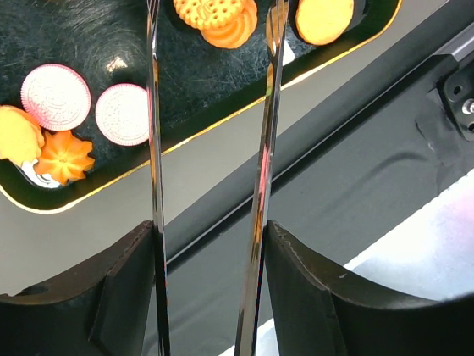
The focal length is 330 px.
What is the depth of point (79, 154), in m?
0.24
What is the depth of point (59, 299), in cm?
6.4
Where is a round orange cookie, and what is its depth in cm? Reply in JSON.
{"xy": [230, 36], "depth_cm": 22.5}
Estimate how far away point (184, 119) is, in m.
0.25
